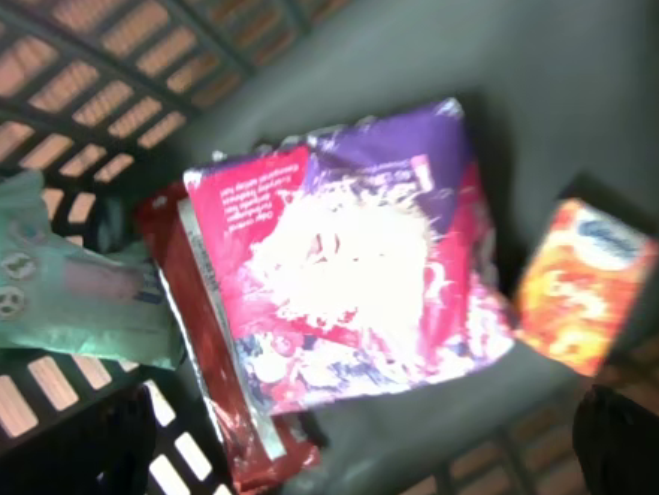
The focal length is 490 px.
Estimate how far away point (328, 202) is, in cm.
20.4
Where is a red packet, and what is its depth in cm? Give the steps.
Position in the image: (271, 453)
Endpoints: (142, 206), (283, 481)
Size in pixels = √((283 - 142)² + (481 - 206)²) = 309 px
True size ≈ 17.0 cm
Depth = focal length · true size / size in pixels = 490 · 17.0 / 309 = 27.0 cm
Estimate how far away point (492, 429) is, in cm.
25.4
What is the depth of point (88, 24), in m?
0.17
